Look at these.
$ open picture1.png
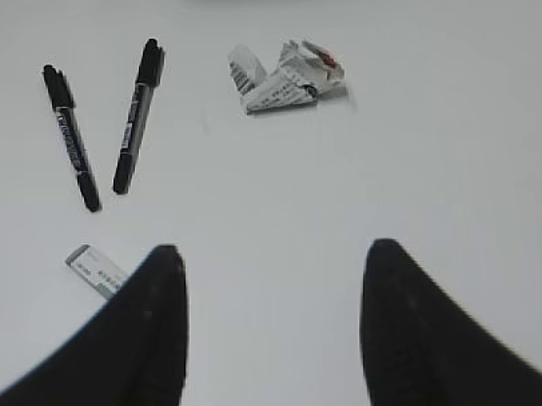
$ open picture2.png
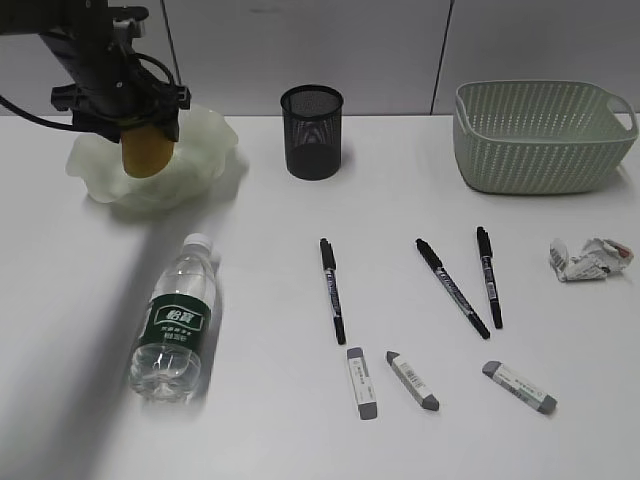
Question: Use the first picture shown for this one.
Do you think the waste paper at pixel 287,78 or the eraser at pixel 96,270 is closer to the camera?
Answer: The eraser

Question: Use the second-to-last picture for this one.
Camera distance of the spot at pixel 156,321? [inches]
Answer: About 3.8 in

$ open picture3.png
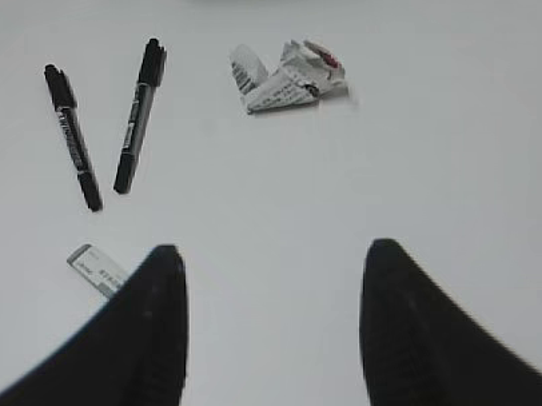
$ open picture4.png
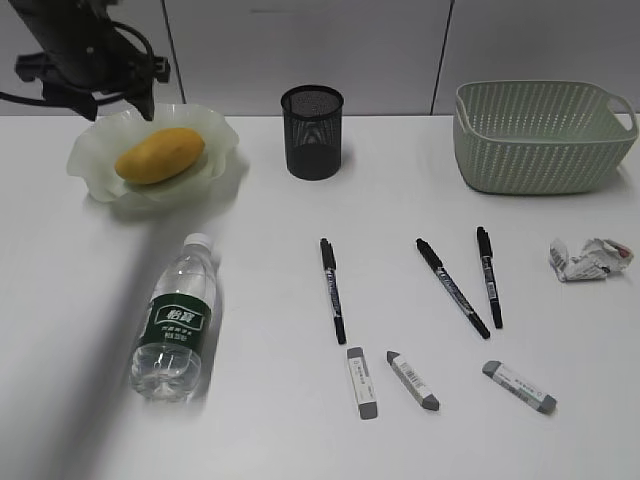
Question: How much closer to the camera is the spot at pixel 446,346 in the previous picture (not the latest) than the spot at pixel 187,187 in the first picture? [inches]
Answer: 12.9 in

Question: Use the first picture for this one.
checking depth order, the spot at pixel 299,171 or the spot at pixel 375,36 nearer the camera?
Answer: The spot at pixel 299,171

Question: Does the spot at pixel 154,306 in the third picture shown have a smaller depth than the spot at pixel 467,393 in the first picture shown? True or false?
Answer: False

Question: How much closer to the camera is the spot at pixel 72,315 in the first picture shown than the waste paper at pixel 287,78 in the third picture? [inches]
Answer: 2.4 in

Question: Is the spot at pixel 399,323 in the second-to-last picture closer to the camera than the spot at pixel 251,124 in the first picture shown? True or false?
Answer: True

